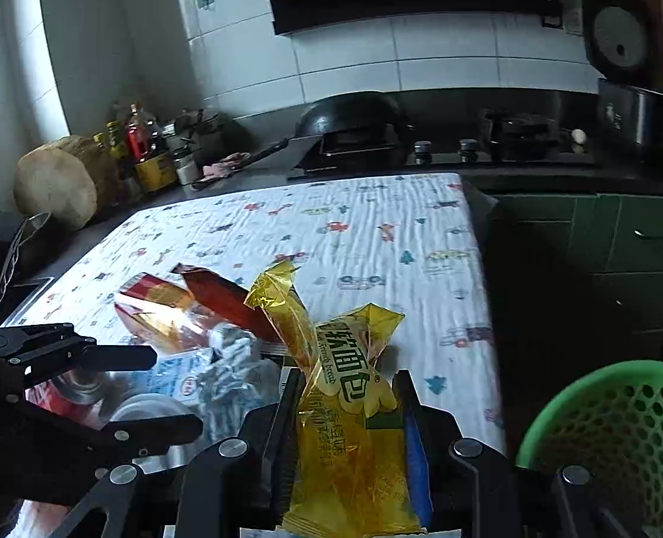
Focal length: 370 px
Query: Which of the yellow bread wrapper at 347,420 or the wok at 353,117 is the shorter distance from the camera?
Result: The yellow bread wrapper.
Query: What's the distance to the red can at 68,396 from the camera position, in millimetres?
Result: 222 millimetres.
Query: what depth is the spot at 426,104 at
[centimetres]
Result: 107.9 centimetres.
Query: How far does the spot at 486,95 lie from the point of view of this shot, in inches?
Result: 40.0 inches.
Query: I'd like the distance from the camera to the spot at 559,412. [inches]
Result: 9.2 inches.
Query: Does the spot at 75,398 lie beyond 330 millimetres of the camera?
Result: No.
